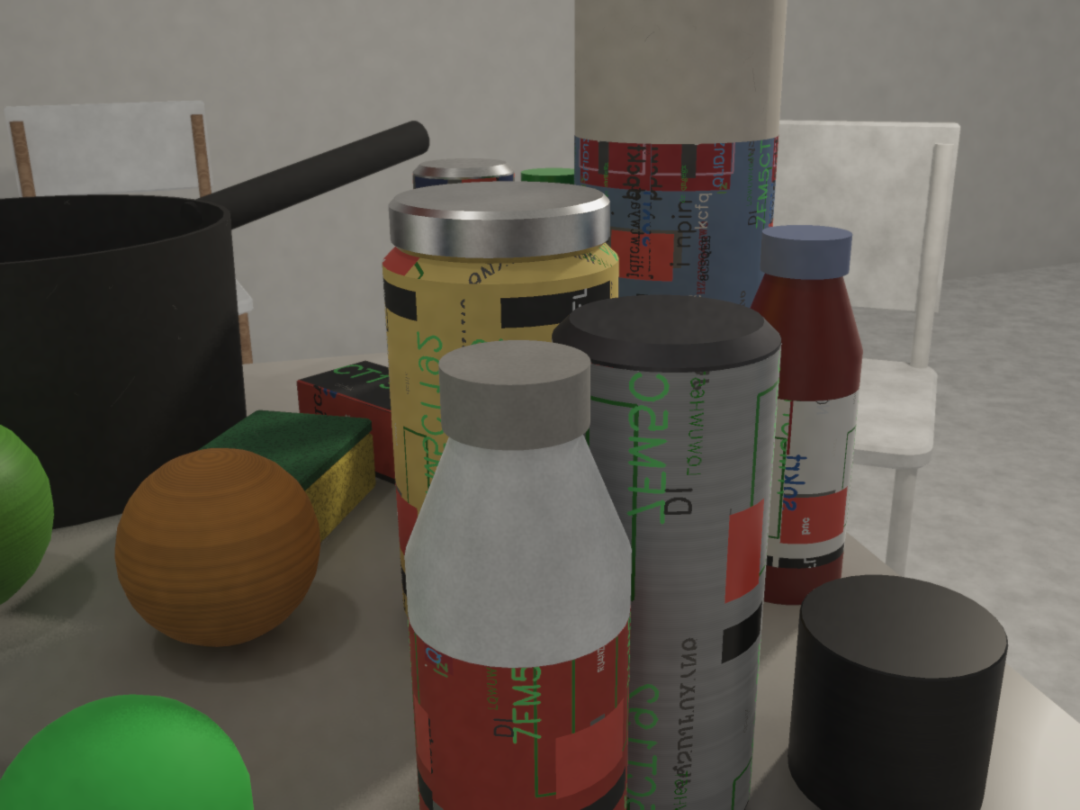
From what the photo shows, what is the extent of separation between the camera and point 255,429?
45.8cm

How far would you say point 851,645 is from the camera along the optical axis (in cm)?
26.6

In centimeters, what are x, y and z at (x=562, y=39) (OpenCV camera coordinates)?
(7.4, -118.2, 336.7)

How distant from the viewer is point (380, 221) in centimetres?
330.0

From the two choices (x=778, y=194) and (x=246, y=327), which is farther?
(x=246, y=327)

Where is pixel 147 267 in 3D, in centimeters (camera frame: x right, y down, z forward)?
(-16.6, -5.8, 44.0)

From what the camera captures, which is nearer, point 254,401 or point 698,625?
point 698,625

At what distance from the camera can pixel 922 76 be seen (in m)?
4.01

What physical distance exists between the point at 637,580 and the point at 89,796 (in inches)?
4.85

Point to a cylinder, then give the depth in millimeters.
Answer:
(894,696), 255 millimeters

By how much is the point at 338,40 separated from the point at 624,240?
2.90 m

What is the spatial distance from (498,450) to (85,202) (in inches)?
18.51

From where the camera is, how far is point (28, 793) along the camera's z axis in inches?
8.47

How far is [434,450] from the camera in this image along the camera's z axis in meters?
0.32

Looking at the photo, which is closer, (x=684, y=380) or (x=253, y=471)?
(x=684, y=380)

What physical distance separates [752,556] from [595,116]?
0.793 ft

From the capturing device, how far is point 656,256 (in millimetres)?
429

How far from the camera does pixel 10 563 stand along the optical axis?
35.7 centimetres
